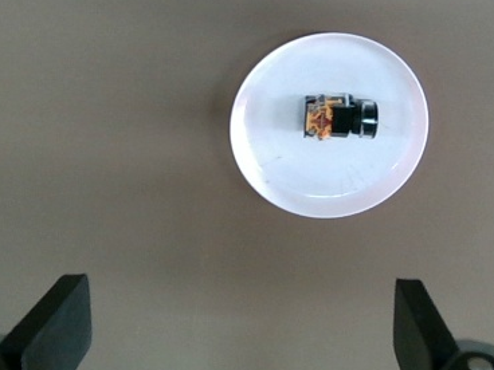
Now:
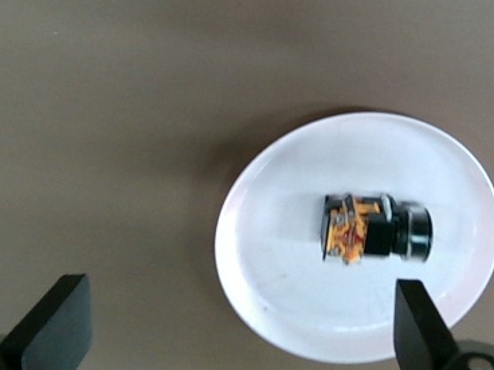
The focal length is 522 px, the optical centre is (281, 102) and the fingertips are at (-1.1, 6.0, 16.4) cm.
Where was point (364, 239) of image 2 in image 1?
[331, 121]
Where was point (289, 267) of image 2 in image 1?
[282, 150]
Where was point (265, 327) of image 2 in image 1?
[268, 193]
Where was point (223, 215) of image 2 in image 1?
[234, 112]
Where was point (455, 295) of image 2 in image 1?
[400, 168]
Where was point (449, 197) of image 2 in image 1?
[392, 96]
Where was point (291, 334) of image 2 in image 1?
[289, 199]
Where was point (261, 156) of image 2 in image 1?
[257, 66]
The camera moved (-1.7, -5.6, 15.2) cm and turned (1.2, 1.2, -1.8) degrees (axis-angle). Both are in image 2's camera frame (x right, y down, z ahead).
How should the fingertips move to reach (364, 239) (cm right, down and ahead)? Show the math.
Same point in image 1: (331, 121)
Lens distortion: small
Without the rotation = (331, 121) rotated by (-1.2, -1.2, 1.8) degrees = (319, 133)
Disparity in y = 133 - 239 = -106 px
Pixels from centre = 133 - 102 = 31 px
Depth = (focal length * move down - pixels from centre * move ahead) / disparity = (522 * (-5.6) - 31 * 15.2) / (-106) = (-2923.2 - 471.2) / (-106) = -3394.4 / (-106) = 32.0 cm
Right of the camera = (x - centre x) * depth / focal length = (364 - 281) * 32.0 / 522 = 5.1 cm
Down from the camera = (y - centre y) * depth / focal length = (239 - 102) * 32.0 / 522 = 8.4 cm
From the fingertips = (right, down, depth) - fingertips = (5.1, 8.4, 32.0) - (-1.1, 6.0, 16.4) = (6.2, 2.4, 15.6) cm
Between the fingers? no
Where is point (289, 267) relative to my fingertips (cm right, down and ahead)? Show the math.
Same point in image 1: (282, 150)
Lens distortion: small
Without the rotation = (282, 150) rotated by (-1.2, -1.2, 1.8) degrees = (269, 161)
Disparity in y = 161 - 267 = -106 px
Pixels from centre = 161 - 102 = 59 px
Depth = (focal length * move down - pixels from centre * move ahead) / disparity = (522 * (-5.6) - 59 * 15.2) / (-106) = (-2923.2 - 896.8) / (-106) = -3820 / (-106) = 36.0 cm
Right of the camera = (x - centre x) * depth / focal length = (289 - 281) * 36.0 / 522 = 0.6 cm
Down from the camera = (y - centre y) * depth / focal length = (267 - 102) * 36.0 / 522 = 11.4 cm
From the fingertips = (right, down, depth) - fingertips = (0.6, 11.4, 36.0) - (-1.1, 6.0, 16.4) = (1.7, 5.4, 19.6) cm
Between the fingers? no
